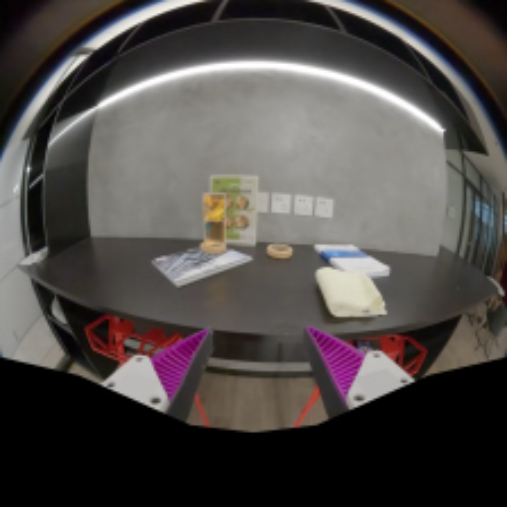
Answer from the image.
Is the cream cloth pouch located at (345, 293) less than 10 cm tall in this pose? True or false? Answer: true
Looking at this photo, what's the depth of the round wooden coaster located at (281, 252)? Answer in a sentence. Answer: The round wooden coaster located at (281, 252) is at a depth of 75.3 cm.
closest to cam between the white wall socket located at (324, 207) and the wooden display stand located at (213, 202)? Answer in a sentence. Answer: Measured from the camera, the closer of the white wall socket located at (324, 207) and the wooden display stand located at (213, 202) is the wooden display stand.
